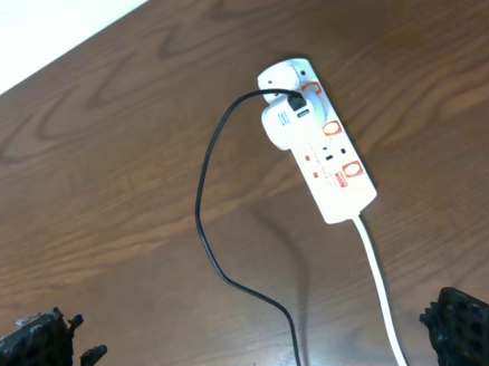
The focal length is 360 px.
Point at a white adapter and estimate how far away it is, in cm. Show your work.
Location: (304, 127)
Opposite edges: (271, 66), (351, 218)
Span in pixels = √((351 - 271)² + (218 - 66)²) = 172 px
Real span ≈ 20.8 cm
Distance = focal length · real span / span in pixels = 360 · 20.8 / 172 = 43.5 cm
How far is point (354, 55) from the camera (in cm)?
45.1
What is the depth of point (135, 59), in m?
0.541
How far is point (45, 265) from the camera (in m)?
0.546
